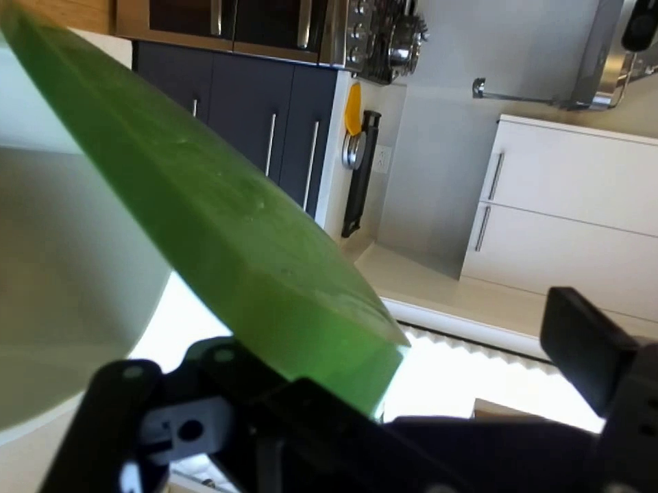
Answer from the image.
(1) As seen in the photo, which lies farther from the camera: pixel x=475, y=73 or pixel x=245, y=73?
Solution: pixel x=475, y=73
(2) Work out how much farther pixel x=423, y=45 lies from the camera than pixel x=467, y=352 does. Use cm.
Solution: 48
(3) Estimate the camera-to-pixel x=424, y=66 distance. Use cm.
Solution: 212
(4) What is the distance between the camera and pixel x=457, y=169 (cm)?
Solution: 217
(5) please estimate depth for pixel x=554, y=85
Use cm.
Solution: 198
